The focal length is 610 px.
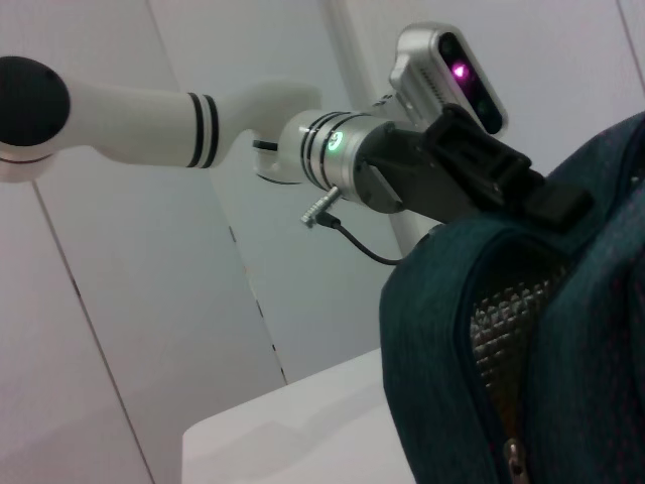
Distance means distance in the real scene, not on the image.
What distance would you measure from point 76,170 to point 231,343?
456mm

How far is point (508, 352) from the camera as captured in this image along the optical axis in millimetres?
207

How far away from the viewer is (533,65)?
68.7 centimetres

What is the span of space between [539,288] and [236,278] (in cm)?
105.3

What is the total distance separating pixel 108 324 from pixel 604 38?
3.414 feet

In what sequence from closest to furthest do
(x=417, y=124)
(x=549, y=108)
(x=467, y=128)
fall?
(x=467, y=128)
(x=417, y=124)
(x=549, y=108)

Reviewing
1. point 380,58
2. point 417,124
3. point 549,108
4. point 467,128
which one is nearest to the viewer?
point 467,128

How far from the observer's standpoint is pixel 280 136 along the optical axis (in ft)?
1.488

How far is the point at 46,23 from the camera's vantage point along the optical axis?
45.41 inches

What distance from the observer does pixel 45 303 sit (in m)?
1.259

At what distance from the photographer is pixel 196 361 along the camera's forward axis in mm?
1265

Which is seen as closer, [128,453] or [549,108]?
[549,108]

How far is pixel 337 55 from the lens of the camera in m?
1.177

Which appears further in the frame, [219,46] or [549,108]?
[219,46]

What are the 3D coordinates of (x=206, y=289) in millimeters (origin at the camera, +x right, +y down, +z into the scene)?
(-249, 93, 1237)

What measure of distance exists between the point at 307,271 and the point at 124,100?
81.4cm

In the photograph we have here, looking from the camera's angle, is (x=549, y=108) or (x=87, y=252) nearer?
(x=549, y=108)

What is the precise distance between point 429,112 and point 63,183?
38.98 inches

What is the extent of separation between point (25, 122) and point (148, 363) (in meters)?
0.957

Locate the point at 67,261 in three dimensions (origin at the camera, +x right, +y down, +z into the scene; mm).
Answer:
(-528, 36, 1239)

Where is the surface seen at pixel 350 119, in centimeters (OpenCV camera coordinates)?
(1.3, -7.9, 38.5)

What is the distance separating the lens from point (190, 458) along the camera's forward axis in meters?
0.573

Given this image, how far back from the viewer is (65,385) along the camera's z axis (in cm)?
130.0
